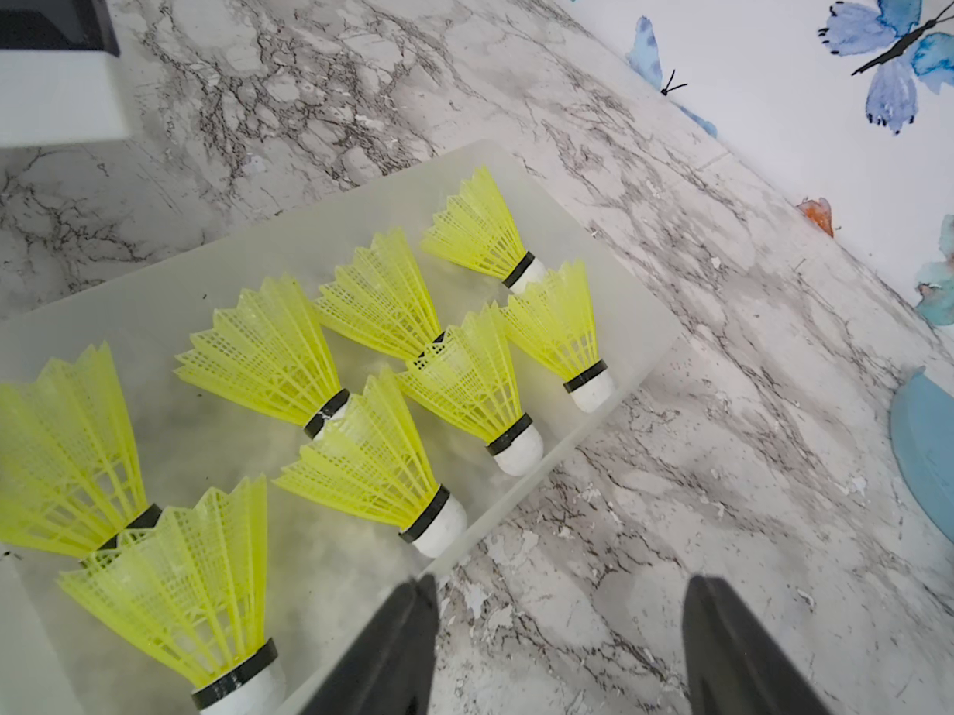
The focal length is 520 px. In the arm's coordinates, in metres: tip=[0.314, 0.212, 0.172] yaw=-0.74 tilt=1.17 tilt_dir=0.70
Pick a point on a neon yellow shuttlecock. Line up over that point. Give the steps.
Neon yellow shuttlecock: at (458, 380)
Going straight down, the gripper lands at: (436, 702)
Gap right in the picture ≈ -0.012 m (measured parallel to the ground, though from here the point appears right of the landing spot)
Gap up in the picture ≈ 0.110 m
Picture right, in the arm's axes = (cos(yaw), sin(yaw)) = (cos(-0.74), sin(-0.74)) = (0.738, -0.674)
Picture up, in the arm's axes = (-sin(yaw), cos(yaw)) = (0.674, 0.738)
Move = gap right * picture right + gap up * picture up = -0.012 * (0.738, -0.674) + 0.110 * (0.674, 0.738) = (0.065, 0.089) m
New position = tip + move = (0.314, 0.212) + (0.065, 0.089) = (0.379, 0.301) m
Distance to move = sqrt(0.065^2 + 0.089^2) = 0.110 m
Lined up already (within 0.02 m)? 0.110 >= 0.02, so no
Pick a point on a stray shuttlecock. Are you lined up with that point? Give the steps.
Stray shuttlecock: at (473, 238)
Going straight down, the gripper lands at: (436, 702)
Gap right in the picture ≈ -0.014 m (measured parallel to the ground, though from here the point appears right of the landing spot)
Gap up in the picture ≈ 0.197 m
Picture right, in the arm's axes = (cos(yaw), sin(yaw)) = (cos(-0.74), sin(-0.74)) = (0.738, -0.674)
Picture up, in the arm's axes = (-sin(yaw), cos(yaw)) = (0.674, 0.738)
Move = gap right * picture right + gap up * picture up = -0.014 * (0.738, -0.674) + 0.197 * (0.674, 0.738) = (0.122, 0.155) m
New position = tip + move = (0.314, 0.212) + (0.122, 0.155) = (0.436, 0.367) m
Distance to move = sqrt(0.122^2 + 0.155^2) = 0.197 m
Lined up (within 0.02 m)? 0.197 >= 0.02, so no
